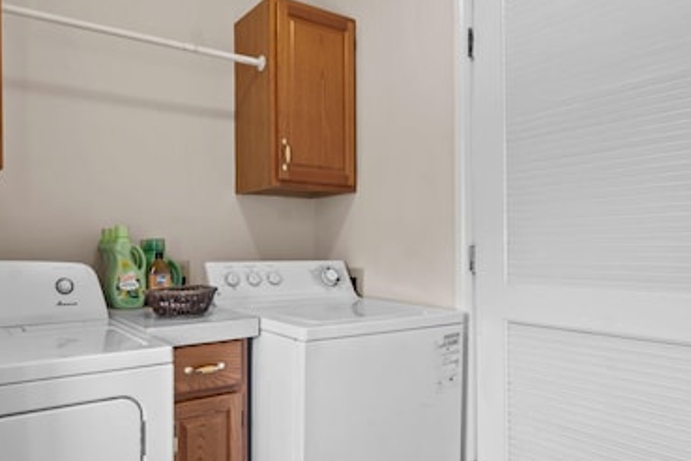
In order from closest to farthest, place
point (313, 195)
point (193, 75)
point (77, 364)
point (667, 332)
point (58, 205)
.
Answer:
point (77, 364) < point (667, 332) < point (58, 205) < point (193, 75) < point (313, 195)

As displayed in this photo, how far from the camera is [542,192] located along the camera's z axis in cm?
173

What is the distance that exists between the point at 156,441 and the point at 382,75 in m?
1.76

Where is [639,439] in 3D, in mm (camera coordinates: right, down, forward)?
(785, 584, 1515)

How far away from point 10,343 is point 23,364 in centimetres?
27

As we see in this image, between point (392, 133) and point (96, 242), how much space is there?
133cm

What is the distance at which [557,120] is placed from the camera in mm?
1707

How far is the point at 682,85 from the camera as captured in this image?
148 cm

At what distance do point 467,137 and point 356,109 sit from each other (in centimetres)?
64

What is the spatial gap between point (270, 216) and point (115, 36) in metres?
1.07

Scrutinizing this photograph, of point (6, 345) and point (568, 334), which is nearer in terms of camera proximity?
point (6, 345)

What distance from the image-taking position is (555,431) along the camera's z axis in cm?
168

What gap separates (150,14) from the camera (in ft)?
6.70

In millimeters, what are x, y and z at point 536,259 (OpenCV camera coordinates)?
(589, 100, 1735)

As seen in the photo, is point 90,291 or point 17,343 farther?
point 90,291

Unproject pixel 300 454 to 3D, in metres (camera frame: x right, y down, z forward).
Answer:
(-0.14, 0.65, 1.38)

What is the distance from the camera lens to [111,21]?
1.93m

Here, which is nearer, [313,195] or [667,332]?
[667,332]

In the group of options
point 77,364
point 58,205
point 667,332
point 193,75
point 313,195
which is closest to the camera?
point 77,364

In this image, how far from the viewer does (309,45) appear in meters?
2.21

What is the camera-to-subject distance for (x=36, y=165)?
1.70 meters

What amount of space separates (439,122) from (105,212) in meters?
1.38

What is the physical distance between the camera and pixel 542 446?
1702 millimetres
